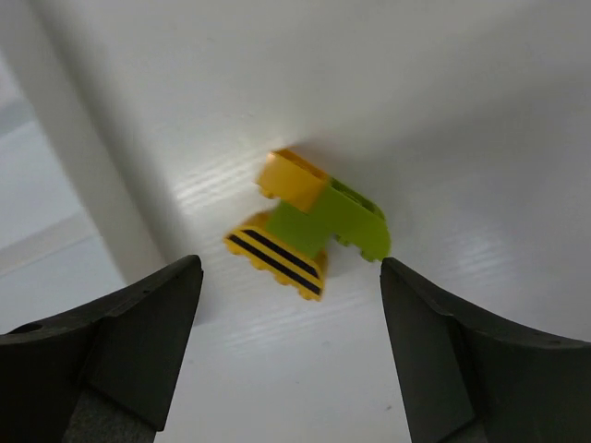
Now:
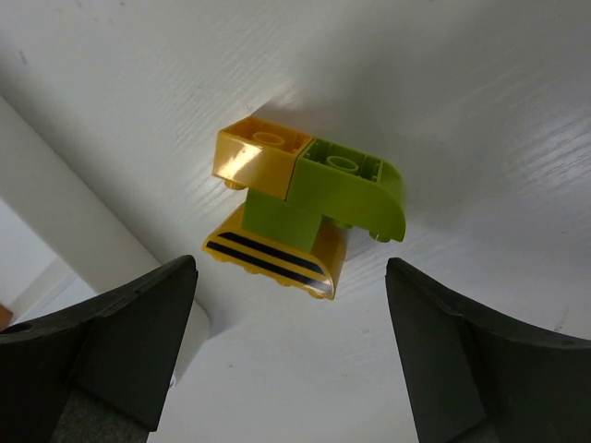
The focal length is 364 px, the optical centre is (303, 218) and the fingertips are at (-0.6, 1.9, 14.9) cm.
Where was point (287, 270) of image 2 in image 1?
[290, 271]
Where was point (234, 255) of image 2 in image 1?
[249, 249]
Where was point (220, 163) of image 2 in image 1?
[266, 174]
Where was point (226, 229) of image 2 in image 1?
[250, 227]
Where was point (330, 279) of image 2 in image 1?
[321, 283]
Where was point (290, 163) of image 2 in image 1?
[319, 187]
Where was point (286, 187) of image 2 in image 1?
[310, 204]
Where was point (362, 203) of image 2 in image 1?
[363, 228]
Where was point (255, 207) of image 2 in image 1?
[280, 214]
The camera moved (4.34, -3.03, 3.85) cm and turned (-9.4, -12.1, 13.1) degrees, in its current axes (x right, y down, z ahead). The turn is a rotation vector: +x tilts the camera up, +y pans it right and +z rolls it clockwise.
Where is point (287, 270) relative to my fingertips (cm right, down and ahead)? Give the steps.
Same point in image 1: (290, 271)
Lens distortion: small
Without the rotation = (290, 271) rotated by (9.4, 12.1, -13.1) degrees = (372, 204)
Parallax in x = 372 − 287 = 85 px
Pixels from centre = 372 − 303 = 69 px
Depth = (focal length × move right − pixels from centre × move ahead) ÷ parallax = (364 × 4.34 − 69 × 3.85) ÷ 85 = (1579.76 − 265.65) ÷ 85 = 1314.11 ÷ 85 = 15.5 cm
Right of the camera = (x − centre x) × depth ÷ focal length = (287 − 303) × 15.5 ÷ 364 = -0.7 cm
Down from the camera = (y − centre y) × depth ÷ focal length = (270 − 218) × 15.5 ÷ 364 = 2.2 cm
Offset = (right, down, depth) − fingertips = (-0.7, 2.2, 15.5) − (-0.6, 1.9, 14.9) = (-0.1, 0.3, 0.6) cm
Would the fingertips close on that exact spot? yes
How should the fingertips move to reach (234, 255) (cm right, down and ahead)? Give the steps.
Same point in image 1: (249, 249)
Lens distortion: small
Without the rotation = (249, 249) rotated by (9.4, 12.1, -13.1) degrees = (327, 192)
Parallax in x = 327 − 234 = 93 px
Pixels from centre = 327 − 303 = 24 px
Depth = (focal length × move right − pixels from centre × move ahead) ÷ parallax = (364 × 4.34 − 24 × 3.85) ÷ 93 = (1579.76 − 92.4) ÷ 93 = 1487.36 ÷ 93 = 16.0 cm
Right of the camera = (x − centre x) × depth ÷ focal length = (234 − 303) × 16.0 ÷ 364 = -3.0 cm
Down from the camera = (y − centre y) × depth ÷ focal length = (255 − 218) × 16.0 ÷ 364 = 1.6 cm
Offset = (right, down, depth) − fingertips = (-3.0, 1.6, 16.0) − (-0.6, 1.9, 14.9) = (-2.4, -0.3, 1.1) cm
Would the fingertips close on that exact spot? maybe
